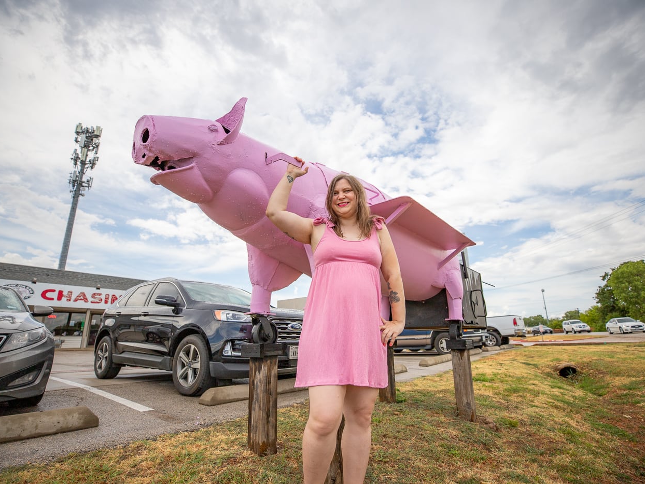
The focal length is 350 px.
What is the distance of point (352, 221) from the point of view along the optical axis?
6.33ft

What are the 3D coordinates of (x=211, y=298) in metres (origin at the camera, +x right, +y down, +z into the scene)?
(-1.53, 0.77, 4.82)

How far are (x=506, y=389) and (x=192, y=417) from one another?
4.53 metres

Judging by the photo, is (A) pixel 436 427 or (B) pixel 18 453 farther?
(A) pixel 436 427

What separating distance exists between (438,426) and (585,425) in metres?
2.09

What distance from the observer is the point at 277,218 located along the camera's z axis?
6.11ft

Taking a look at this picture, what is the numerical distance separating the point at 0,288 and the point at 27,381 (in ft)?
5.70

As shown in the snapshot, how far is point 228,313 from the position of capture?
4300mm

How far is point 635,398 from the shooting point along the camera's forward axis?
17.8ft

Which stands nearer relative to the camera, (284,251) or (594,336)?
(284,251)

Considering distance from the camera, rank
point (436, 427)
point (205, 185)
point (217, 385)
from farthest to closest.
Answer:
point (217, 385) → point (436, 427) → point (205, 185)

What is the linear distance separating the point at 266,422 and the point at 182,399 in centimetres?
217

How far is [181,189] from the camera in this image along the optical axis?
201 centimetres

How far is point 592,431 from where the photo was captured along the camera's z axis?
379cm

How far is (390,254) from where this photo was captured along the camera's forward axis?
1.95 metres

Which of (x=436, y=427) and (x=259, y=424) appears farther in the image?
(x=436, y=427)

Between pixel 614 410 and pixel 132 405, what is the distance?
6457mm

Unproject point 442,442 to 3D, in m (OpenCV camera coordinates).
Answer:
(0.97, 1.62, 2.82)

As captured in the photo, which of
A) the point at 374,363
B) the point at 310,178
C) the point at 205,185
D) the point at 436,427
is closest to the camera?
the point at 374,363

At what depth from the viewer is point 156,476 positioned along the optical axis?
78.3 inches

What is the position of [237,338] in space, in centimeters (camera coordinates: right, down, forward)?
(-101, 114, 411)

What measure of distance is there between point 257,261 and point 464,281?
271cm

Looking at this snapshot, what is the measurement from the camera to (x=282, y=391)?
4.48m
